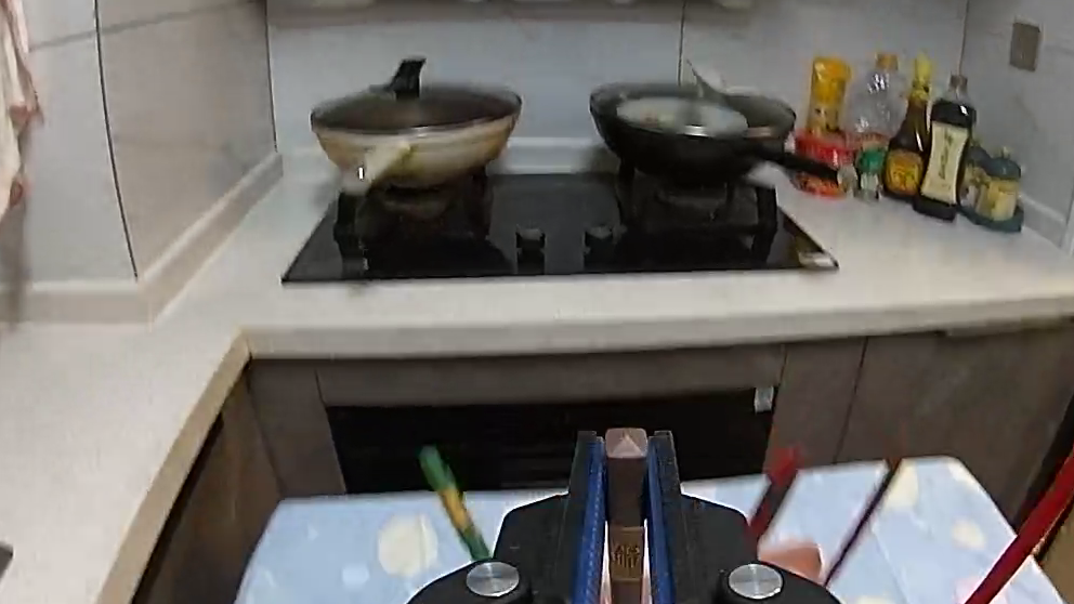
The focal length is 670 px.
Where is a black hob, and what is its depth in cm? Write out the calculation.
Location: (481, 225)
Edges: (314, 229), (785, 217)
Size in the image = sqrt((785 - 314)^2 + (229 - 217)^2) = 471 px
Physical size: about 72.2 cm
Distance from the camera = focal length * physical size / size in the image = 670 * 72.2 / 471 = 102.7 cm
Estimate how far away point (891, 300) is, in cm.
84.1
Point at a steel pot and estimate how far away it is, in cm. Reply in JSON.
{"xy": [403, 132], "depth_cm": 83.4}
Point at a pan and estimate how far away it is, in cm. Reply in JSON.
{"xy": [655, 132], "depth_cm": 91.9}
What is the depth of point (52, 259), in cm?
61.2
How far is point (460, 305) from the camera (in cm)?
77.0
